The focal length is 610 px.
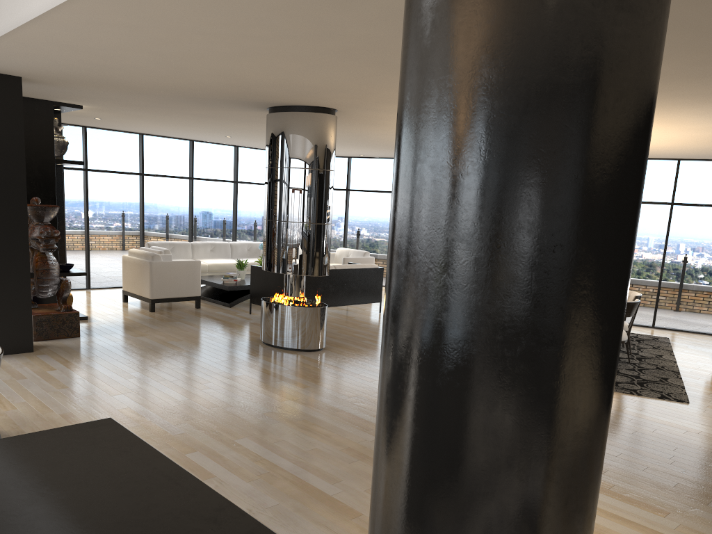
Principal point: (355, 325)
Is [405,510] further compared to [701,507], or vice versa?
[701,507]

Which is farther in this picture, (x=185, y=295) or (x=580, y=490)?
(x=185, y=295)

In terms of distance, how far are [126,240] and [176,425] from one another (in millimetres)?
7361

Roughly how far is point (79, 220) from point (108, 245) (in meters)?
0.65

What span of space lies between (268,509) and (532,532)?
1.73 meters

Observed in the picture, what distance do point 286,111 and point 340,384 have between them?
10.1 ft

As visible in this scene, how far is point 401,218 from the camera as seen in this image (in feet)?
7.06

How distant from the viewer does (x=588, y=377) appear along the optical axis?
83.5 inches

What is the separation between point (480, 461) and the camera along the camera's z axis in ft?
7.00

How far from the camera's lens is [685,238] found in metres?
9.84

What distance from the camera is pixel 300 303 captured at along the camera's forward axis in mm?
7224

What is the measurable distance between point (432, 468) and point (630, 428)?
3651mm

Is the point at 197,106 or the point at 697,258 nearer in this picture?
the point at 197,106

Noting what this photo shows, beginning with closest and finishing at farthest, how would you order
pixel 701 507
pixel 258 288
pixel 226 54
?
pixel 701 507, pixel 226 54, pixel 258 288

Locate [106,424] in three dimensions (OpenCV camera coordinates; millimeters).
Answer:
(-700, 277, 1725)

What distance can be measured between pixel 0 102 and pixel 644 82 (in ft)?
19.5

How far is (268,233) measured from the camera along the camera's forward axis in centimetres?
713

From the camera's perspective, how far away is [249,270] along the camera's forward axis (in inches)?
468

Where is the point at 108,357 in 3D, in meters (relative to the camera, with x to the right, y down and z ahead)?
(-2.58, 0.33, 6.41)

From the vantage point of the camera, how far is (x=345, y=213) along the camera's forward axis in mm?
13514

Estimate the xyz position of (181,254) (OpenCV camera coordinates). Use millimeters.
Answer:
(-3253, -1320, 11417)

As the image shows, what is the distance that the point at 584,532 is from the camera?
7.52ft

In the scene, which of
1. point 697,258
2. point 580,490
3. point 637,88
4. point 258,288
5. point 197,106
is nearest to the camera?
point 637,88
